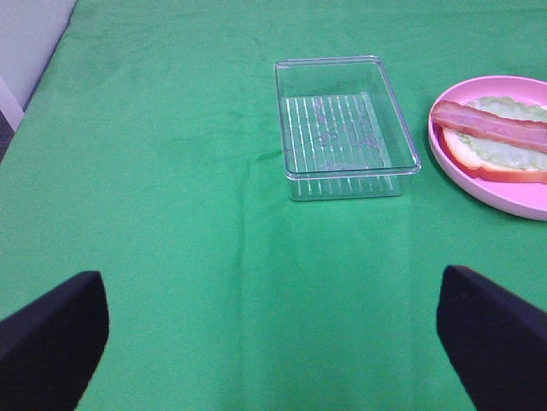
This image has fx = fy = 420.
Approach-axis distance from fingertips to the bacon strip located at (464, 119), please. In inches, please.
14.5 inches
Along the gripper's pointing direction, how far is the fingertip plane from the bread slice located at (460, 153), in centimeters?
33.5 centimeters
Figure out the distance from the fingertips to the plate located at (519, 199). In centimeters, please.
40.8 centimeters
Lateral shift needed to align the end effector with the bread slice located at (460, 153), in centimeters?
20.8 centimeters right
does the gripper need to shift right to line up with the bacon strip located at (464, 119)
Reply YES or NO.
YES
